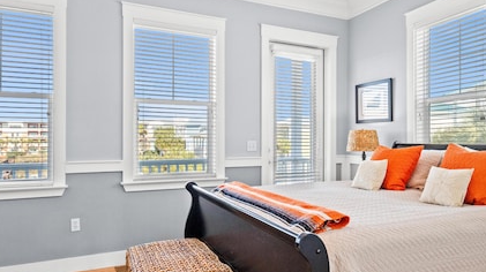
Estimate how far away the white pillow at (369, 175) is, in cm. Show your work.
Opposite edges: (351, 186), (387, 160)
Actual size ≈ 36.1 cm
Apparent size = √((387 − 351)² + (186 − 160)²) = 44 px
Focal length ≈ 360 px
Depth = focal length × actual size ÷ apparent size = 360 × 36.1 ÷ 44 = 295.4 cm
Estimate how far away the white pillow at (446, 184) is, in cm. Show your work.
Opposite edges: (420, 201), (473, 169)
Actual size ≈ 39.1 cm
Apparent size = √((473 − 420)² + (201 − 169)²) = 62 px
Depth = focal length × actual size ÷ apparent size = 360 × 39.1 ÷ 62 = 227.0 cm
